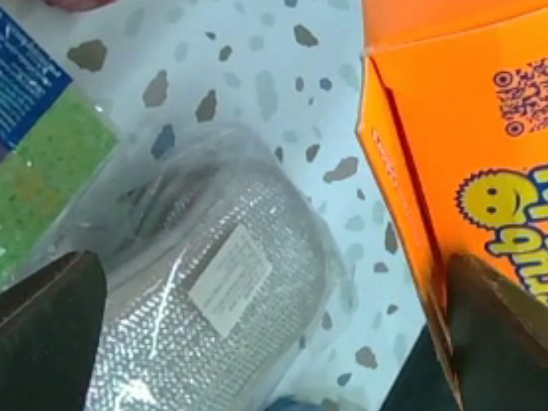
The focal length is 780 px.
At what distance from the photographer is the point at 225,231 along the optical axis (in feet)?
1.097

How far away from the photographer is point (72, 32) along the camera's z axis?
1.154 feet

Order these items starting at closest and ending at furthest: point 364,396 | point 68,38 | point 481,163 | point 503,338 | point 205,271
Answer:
point 503,338 < point 481,163 < point 205,271 < point 68,38 < point 364,396

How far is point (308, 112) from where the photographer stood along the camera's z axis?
44.6 cm

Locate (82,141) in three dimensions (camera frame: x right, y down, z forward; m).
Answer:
(-0.070, -0.024, 0.287)

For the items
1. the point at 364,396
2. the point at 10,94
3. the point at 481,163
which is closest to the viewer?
the point at 481,163

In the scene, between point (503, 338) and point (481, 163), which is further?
point (481, 163)

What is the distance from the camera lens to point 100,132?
0.292m

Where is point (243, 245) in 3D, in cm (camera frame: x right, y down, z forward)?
(-1.3, 1.7, 33.9)

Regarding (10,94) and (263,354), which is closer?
(10,94)

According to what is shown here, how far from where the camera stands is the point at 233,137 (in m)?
0.409

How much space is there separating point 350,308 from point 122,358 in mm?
192

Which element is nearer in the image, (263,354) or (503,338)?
(503,338)

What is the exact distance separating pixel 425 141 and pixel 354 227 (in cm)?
33.9

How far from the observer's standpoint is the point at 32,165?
27.4cm

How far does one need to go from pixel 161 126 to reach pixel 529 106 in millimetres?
277

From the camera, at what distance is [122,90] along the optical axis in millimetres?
368

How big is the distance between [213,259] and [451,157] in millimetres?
203

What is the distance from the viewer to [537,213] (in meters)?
0.138

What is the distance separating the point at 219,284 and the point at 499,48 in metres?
0.227

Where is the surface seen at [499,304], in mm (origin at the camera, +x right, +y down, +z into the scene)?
(32, 14, 111)

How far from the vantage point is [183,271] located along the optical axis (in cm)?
32.2

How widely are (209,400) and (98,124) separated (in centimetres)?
12.5
